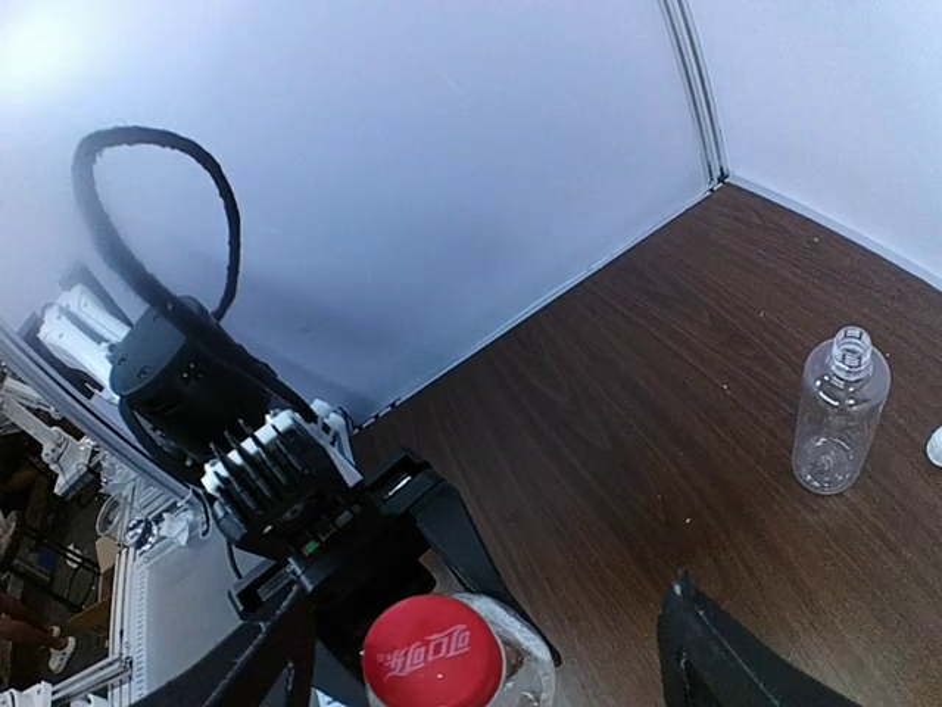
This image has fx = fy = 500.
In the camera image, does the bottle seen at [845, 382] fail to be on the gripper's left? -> yes
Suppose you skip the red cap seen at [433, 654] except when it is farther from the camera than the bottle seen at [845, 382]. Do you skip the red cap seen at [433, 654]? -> yes
